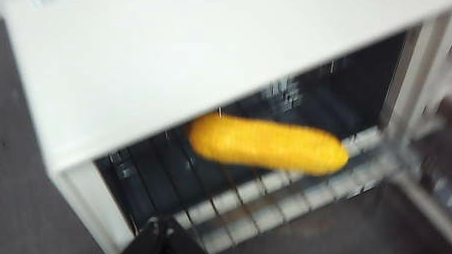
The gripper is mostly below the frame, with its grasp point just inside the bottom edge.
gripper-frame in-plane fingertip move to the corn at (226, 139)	Right 1.9in; down 2.1in
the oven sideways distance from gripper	Right 4.4in
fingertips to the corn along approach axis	9.2in
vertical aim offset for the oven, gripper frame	Up 1.6in
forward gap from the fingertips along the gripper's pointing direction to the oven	9.0in
